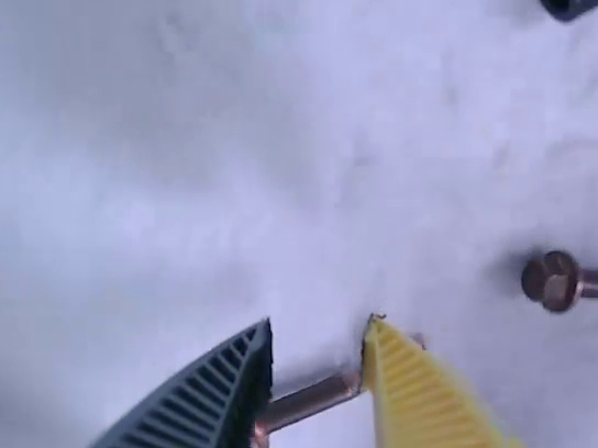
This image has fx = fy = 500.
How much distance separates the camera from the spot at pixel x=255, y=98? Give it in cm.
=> 13.4 centimeters.
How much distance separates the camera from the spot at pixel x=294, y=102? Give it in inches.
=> 5.3 inches.
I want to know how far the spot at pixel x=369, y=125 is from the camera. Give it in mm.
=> 138 millimeters.
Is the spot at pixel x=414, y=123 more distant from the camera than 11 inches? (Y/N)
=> N.
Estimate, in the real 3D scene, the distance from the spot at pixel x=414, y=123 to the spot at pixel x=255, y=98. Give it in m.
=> 0.044 meters.
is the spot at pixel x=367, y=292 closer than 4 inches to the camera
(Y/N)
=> N.
